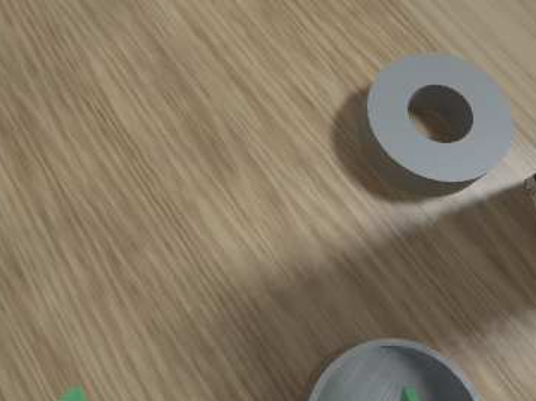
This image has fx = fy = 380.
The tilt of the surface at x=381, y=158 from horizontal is 89 deg.
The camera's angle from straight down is 21 deg.
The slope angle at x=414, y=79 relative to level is 1 deg.
